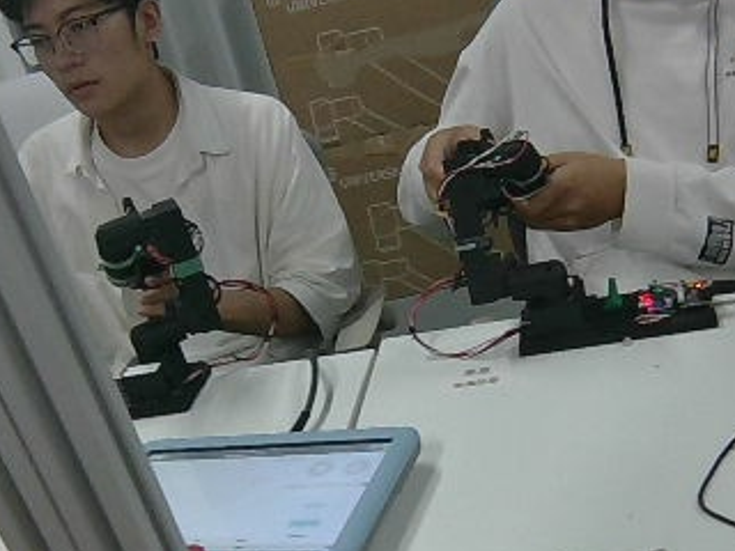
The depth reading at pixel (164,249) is 1.15 meters.
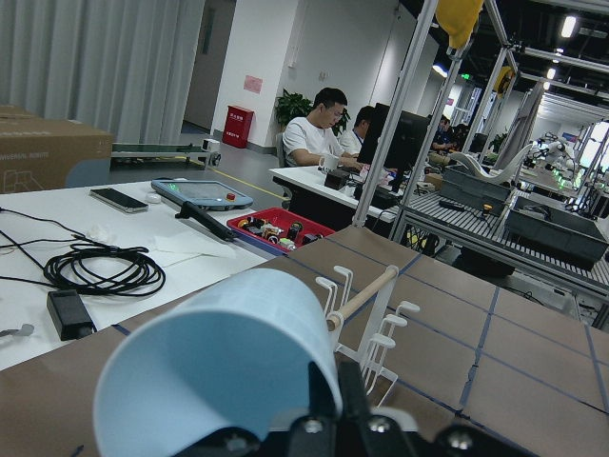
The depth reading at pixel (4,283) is 0.78 meters.
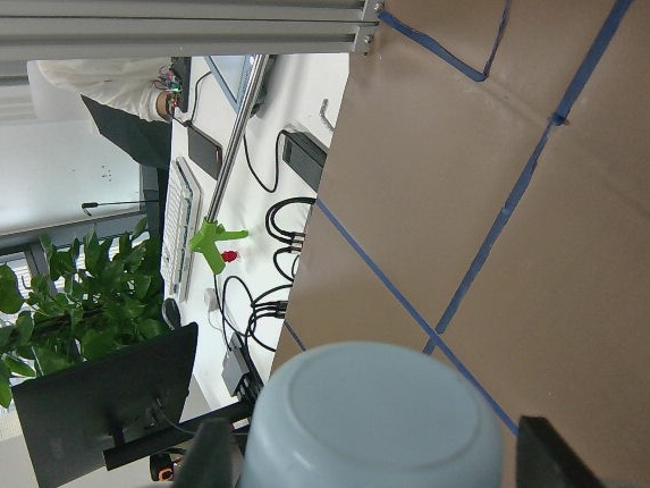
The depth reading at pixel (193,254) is 1.36 meters.
